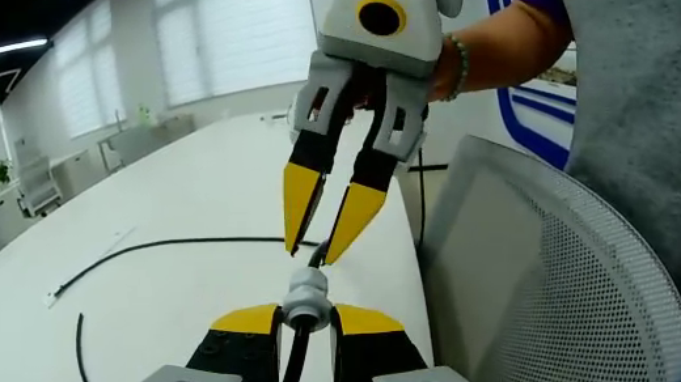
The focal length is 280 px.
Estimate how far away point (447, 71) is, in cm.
21.3
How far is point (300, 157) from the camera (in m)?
0.161
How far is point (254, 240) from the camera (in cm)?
45.6
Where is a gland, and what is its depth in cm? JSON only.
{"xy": [307, 295], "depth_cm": 10.7}
